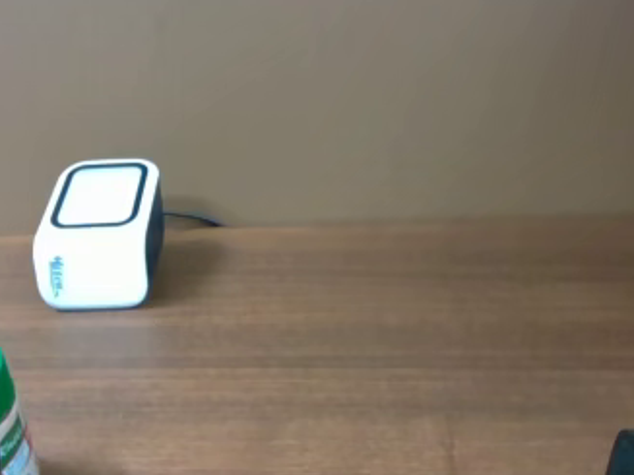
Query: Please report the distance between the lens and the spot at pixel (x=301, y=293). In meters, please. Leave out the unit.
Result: 0.521
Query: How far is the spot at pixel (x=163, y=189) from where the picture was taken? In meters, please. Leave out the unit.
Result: 0.632
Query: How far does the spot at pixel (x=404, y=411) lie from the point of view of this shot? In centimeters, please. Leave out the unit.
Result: 38.6
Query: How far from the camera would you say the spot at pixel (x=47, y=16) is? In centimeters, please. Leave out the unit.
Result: 55.7
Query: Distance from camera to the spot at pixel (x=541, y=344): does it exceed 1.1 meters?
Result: No
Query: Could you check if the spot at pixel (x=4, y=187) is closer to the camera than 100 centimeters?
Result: Yes
